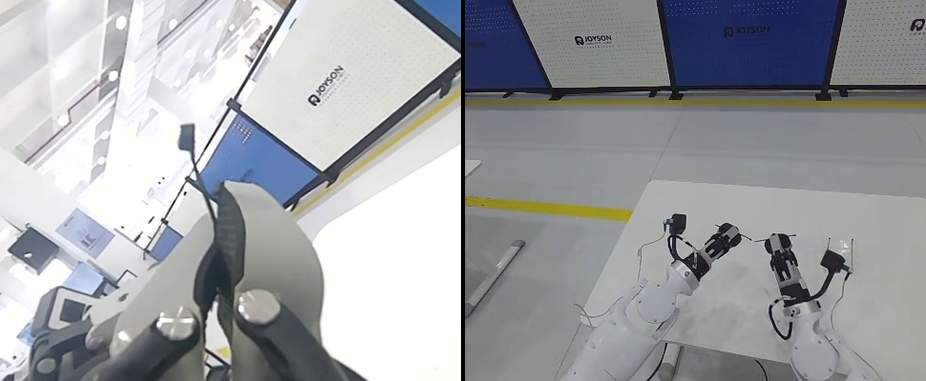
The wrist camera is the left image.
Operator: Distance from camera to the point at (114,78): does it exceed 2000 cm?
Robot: no
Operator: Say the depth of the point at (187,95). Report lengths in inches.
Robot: 400 in from the camera.
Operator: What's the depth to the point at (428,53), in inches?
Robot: Close to 94 in.
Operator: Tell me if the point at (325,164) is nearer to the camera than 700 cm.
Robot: yes
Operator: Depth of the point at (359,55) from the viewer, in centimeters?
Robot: About 256 cm from the camera.
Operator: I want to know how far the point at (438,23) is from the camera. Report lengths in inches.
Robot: 90 in, roughly.
